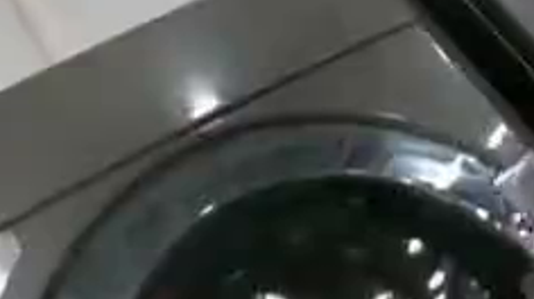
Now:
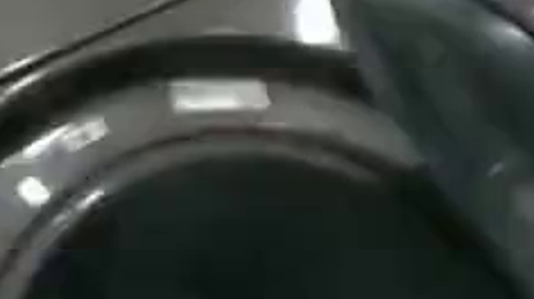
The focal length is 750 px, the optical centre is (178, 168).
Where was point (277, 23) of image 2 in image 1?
[379, 94]
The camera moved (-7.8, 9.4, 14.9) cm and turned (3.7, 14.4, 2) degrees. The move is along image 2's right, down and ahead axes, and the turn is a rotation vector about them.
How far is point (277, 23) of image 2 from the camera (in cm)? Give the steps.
Same point in image 1: (379, 94)
Lens distortion: small
With the camera's turn undone = (379, 94) rotated by (-3.7, -14.4, -2) degrees = (184, 141)
Shift in y = 141 - 23 = 118 px
Pixels from centre = 141 - 168 = -27 px
Depth = (focal length · move down - pixels from centre · move ahead) / shift = (750 · 9.4 - (-27) · 14.9) / 118 = (7050 - (-402.3)) / 118 = 7452.3 / 118 = 63.2 cm
